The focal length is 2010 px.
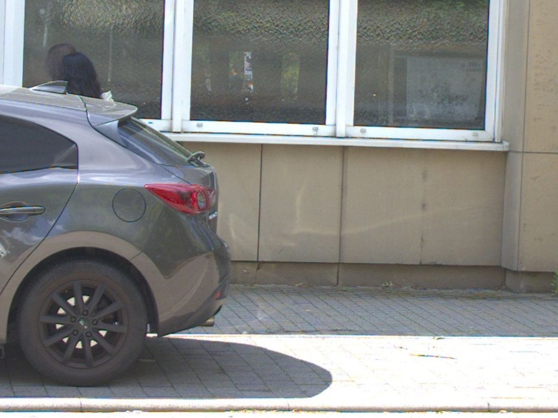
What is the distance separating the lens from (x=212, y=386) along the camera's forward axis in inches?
405

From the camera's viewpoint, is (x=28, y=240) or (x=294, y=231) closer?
(x=28, y=240)

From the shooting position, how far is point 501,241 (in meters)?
14.4

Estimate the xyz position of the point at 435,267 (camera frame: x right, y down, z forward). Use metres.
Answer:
(1.11, 0.41, 14.31)

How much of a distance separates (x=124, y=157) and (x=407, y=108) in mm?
5585

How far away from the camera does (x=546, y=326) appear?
41.9ft

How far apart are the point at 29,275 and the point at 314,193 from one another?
4546 mm

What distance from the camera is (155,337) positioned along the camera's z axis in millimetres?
9929

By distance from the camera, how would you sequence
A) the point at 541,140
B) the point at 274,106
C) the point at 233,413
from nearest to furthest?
1. the point at 233,413
2. the point at 541,140
3. the point at 274,106

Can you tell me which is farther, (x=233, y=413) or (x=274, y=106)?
(x=274, y=106)

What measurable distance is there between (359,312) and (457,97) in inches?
116

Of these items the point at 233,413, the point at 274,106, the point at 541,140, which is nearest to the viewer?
the point at 233,413

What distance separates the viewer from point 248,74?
14368 mm

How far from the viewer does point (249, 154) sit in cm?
1401

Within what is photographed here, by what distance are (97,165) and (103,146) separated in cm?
15

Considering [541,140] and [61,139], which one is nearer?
[61,139]

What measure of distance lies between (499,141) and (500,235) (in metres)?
0.68

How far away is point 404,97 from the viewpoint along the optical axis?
50.2 feet

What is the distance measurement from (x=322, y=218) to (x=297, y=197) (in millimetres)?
234

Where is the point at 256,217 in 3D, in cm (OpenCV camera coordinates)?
(-16, 6, 1405)

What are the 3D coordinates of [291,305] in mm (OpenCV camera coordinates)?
(82, 627, 13221)

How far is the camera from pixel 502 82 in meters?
15.6

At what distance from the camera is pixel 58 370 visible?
32.4 ft
